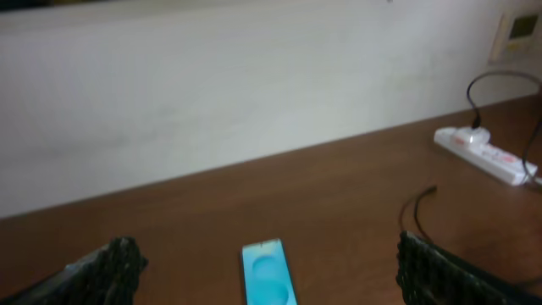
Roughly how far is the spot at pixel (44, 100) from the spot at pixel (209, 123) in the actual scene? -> Close to 31.5 centimeters.
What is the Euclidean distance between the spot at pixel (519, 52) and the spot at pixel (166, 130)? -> Approximately 97.2 centimeters.
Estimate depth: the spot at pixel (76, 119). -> Depth: 55.2 centimeters.
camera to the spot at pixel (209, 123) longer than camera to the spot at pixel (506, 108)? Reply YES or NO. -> NO
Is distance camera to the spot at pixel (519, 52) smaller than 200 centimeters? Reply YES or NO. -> YES
